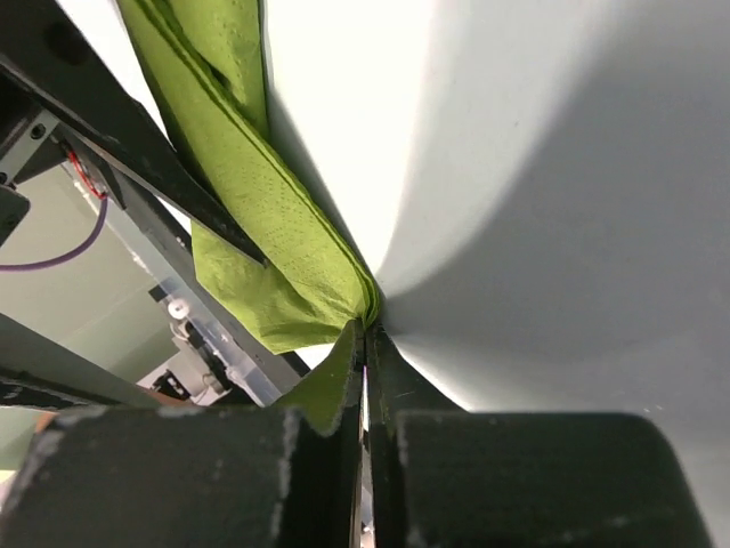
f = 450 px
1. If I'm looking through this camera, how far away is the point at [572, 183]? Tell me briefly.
The point at [572, 183] lies at roughly 0.063 m from the camera.
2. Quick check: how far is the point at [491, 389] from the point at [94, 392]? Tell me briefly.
The point at [491, 389] and the point at [94, 392] are 0.112 m apart.
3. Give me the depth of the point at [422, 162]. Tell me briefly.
In this image, the depth of the point at [422, 162] is roughly 0.084 m.
